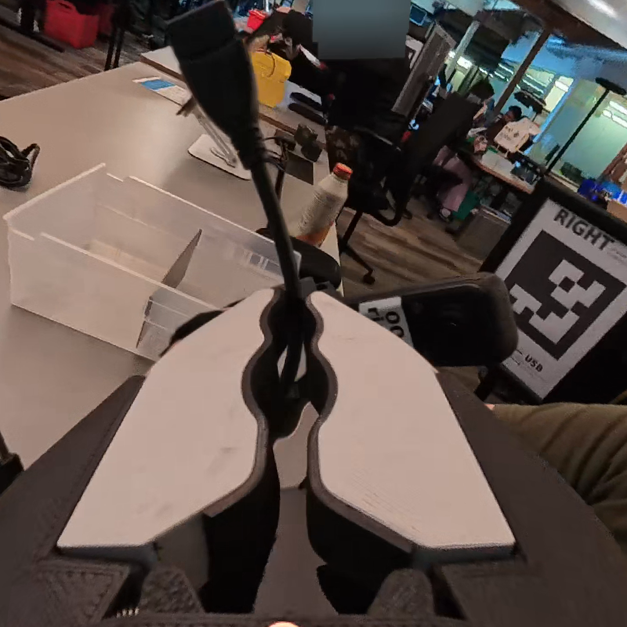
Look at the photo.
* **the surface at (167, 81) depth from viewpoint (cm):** 165
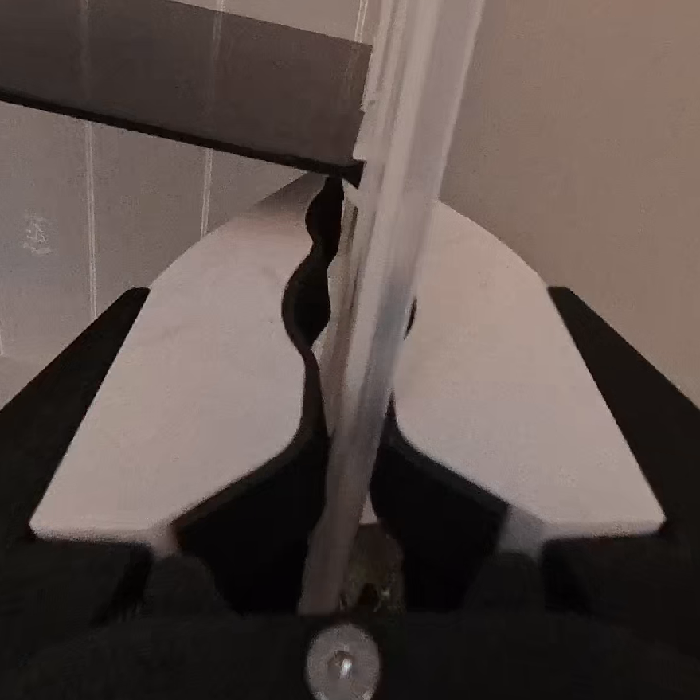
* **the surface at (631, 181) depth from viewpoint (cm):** 25
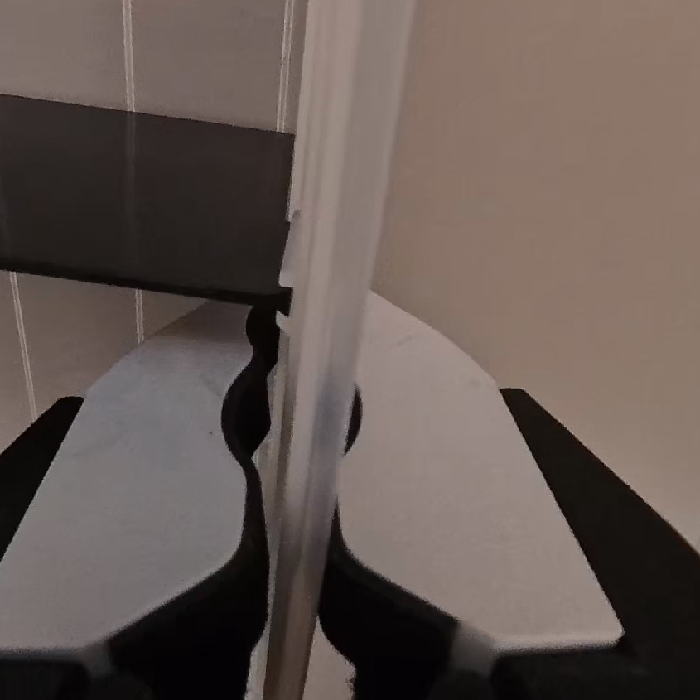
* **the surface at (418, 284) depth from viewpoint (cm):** 17
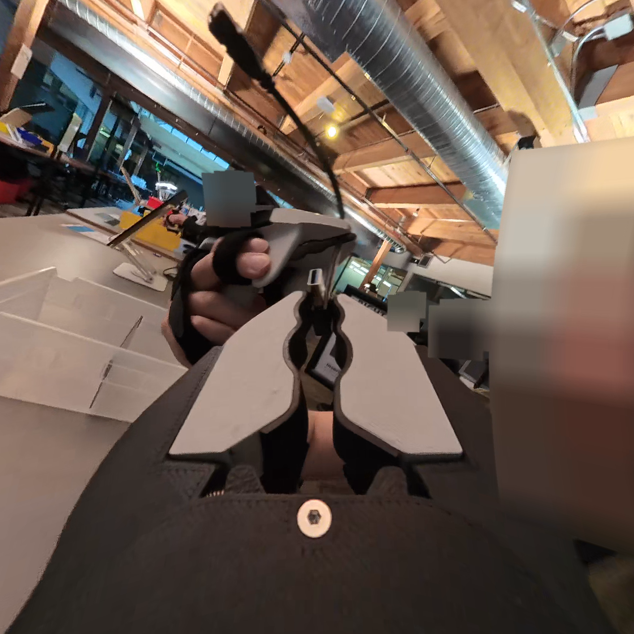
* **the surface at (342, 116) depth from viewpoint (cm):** 464
